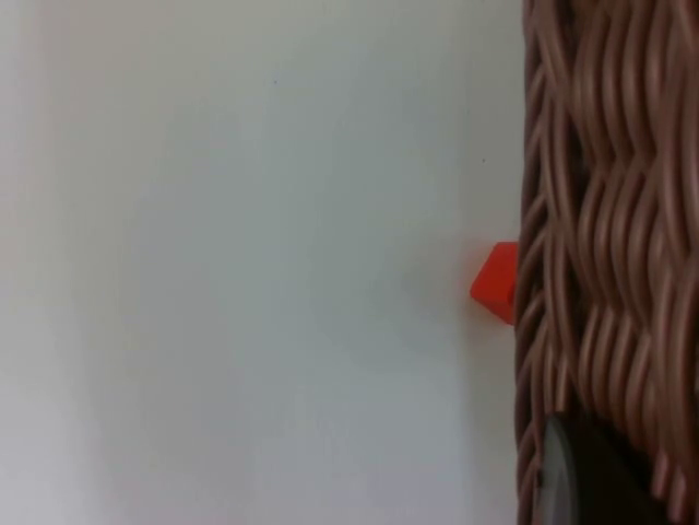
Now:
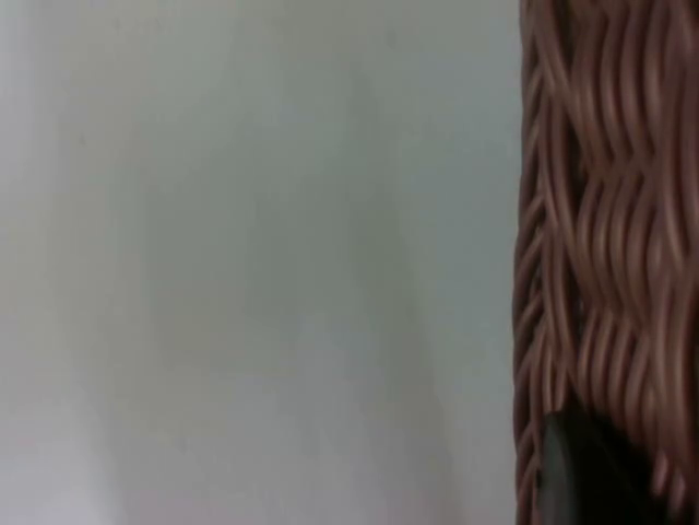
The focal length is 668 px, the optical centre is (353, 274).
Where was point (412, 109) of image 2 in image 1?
out of view
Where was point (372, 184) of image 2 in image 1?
out of view
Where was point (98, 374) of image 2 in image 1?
out of view
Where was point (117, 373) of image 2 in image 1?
out of view
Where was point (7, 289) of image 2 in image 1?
out of view
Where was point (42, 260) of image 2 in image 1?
out of view
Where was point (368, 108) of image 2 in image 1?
out of view
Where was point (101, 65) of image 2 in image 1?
out of view
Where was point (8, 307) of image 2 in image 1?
out of view
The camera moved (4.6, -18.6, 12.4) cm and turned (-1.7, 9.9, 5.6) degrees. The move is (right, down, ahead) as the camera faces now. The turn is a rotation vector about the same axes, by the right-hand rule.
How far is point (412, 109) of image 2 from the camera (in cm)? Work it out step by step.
In image 1: out of view, so can't triangulate
Estimated depth ≈ 23.8 cm
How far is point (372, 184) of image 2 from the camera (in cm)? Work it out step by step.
In image 1: out of view, so can't triangulate
Estimated depth ≈ 23.0 cm
